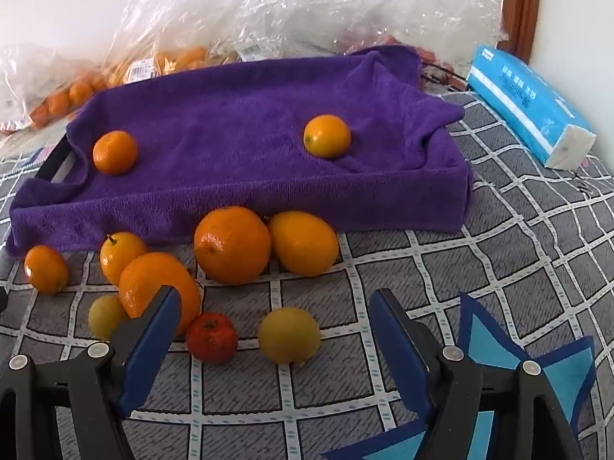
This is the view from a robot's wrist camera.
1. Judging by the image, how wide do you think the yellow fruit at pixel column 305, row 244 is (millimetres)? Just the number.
34
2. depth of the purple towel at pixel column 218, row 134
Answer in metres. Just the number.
0.257
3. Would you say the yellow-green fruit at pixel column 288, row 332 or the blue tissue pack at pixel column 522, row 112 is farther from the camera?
blue tissue pack
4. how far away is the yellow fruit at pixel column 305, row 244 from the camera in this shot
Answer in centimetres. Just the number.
14.8
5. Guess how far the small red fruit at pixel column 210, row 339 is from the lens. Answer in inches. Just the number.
4.8
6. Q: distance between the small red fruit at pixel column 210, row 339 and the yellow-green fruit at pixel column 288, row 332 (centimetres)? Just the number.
3.5
